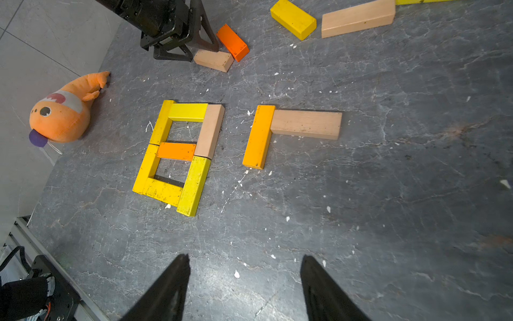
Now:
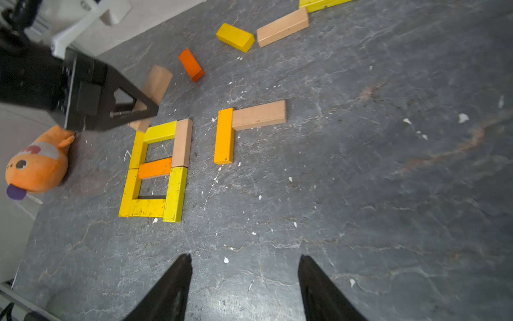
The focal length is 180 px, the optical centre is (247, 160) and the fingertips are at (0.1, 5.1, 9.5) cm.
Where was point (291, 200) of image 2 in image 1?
[324, 234]
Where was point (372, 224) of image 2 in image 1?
[423, 297]
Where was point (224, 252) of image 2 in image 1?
[236, 265]
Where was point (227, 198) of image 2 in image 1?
[249, 207]
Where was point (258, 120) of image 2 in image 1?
[304, 130]
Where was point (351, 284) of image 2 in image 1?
out of view
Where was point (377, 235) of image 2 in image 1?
[426, 312]
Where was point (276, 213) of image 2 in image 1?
[304, 242]
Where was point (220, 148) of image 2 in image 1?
[252, 149]
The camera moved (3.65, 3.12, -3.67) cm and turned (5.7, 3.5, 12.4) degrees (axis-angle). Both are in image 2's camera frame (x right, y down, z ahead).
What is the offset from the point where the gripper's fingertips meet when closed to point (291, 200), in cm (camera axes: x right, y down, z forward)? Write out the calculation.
In image 1: (324, 234)
Lens distortion: small
Without the rotation = (324, 234) rotated by (-5.7, -3.5, -12.4) degrees = (330, 236)
Parallax in x = 330 - 291 = 39 px
Pixels from centre = 330 - 247 = 83 px
Depth = (focal length * move right - pixels from centre * move ahead) / parallax = (180 * 3.65 - 83 * (-3.67)) / 39 = (657 - (-304.61)) / 39 = 961.61 / 39 = 24.7 cm
Right of the camera: about 6.0 cm
Down from the camera: about 5.2 cm
From the fingertips = (right, down, depth) - fingertips = (6.0, 5.2, 24.7) - (0.1, 5.1, 9.5) = (5.9, 0.1, 15.2) cm
Would the fingertips close on that exact spot? no
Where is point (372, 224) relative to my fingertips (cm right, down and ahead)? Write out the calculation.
In image 1: (423, 297)
Lens distortion: small
Without the rotation = (423, 297) rotated by (-5.7, -3.5, -12.4) degrees = (441, 276)
Parallax in x = 441 - 372 = 69 px
Pixels from centre = 441 - 247 = 194 px
Depth = (focal length * move right - pixels from centre * move ahead) / parallax = (180 * 3.65 - 194 * (-3.67)) / 69 = (657 - (-711.98)) / 69 = 1368.98 / 69 = 19.8 cm
Right of the camera: about 13.8 cm
Down from the camera: about 6.6 cm
From the fingertips = (right, down, depth) - fingertips = (13.8, 6.6, 19.8) - (0.1, 5.1, 9.5) = (13.7, 1.5, 10.3) cm
Would the fingertips close on that exact spot? no
